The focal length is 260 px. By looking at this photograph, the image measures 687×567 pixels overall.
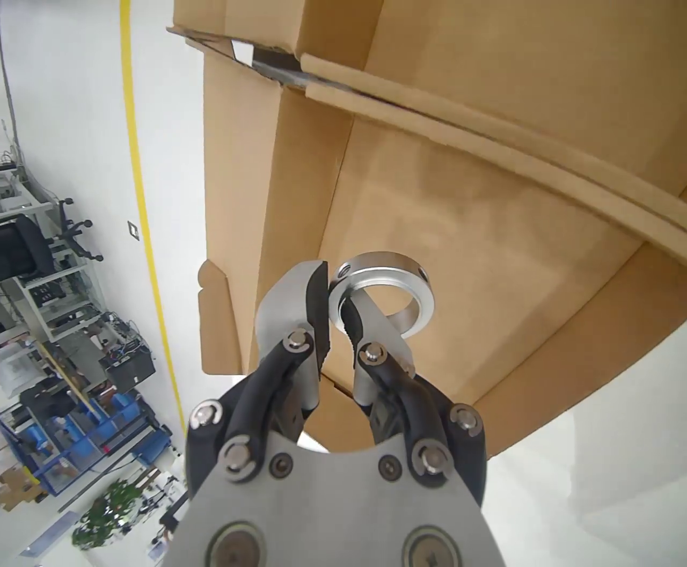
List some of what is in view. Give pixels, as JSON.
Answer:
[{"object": "silver shaft collar", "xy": [384, 263]}]

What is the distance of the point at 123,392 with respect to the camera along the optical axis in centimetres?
281.2

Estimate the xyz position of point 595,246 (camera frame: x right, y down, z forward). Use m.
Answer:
(0.161, -0.025, 0.148)

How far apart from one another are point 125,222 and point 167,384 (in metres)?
2.17

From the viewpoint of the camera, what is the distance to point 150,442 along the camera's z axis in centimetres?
354.3

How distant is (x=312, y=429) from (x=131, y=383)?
3.58 m

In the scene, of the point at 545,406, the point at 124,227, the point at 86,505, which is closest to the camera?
the point at 545,406

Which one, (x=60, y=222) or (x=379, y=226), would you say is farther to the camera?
(x=60, y=222)

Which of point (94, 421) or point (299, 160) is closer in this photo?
point (299, 160)

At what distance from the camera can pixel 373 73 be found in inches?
6.61

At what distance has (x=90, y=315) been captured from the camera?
10.126 feet

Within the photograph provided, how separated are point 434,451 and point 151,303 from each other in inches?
108.61

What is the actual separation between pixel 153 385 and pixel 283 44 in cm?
438.7

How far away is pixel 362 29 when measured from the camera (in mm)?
147

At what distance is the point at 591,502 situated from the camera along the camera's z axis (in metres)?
0.22

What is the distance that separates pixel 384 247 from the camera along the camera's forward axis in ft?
0.72

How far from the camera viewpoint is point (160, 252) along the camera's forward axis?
5.909 feet

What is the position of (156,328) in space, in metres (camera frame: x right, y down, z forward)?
(-1.751, 0.404, 2.464)
